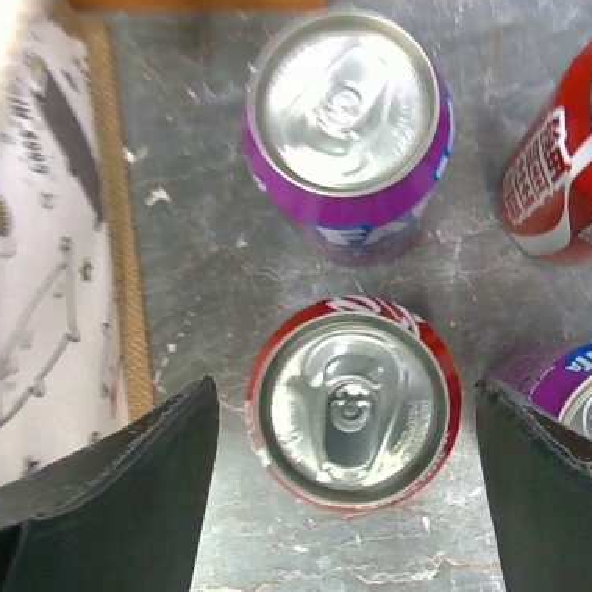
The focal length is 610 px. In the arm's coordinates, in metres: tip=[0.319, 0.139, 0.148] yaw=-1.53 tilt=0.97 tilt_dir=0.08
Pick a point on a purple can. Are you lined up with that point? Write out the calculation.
Purple can: at (347, 125)
Where the gripper would land, going straight down: (349, 398)
Error right in the image ≈ -0.001 m
Error up in the image ≈ 0.077 m
Image right, in the arm's axes = (cos(yaw), sin(yaw)) = (cos(-1.53), sin(-1.53)) = (0.041, -0.999)
Image up, in the arm's axes = (-sin(yaw), cos(yaw)) = (0.999, 0.041)
Move = error right * image right + error up * image up = -0.001 * (0.041, -0.999) + 0.077 * (0.999, 0.041) = (0.077, 0.004) m
Target = tip + move = (0.319, 0.139) + (0.077, 0.004) = (0.396, 0.143) m
Length of the move = sqrt(0.077^2 + 0.004^2) = 0.077 m
Lined up (within 0.02 m)? 0.077 >= 0.02, so no
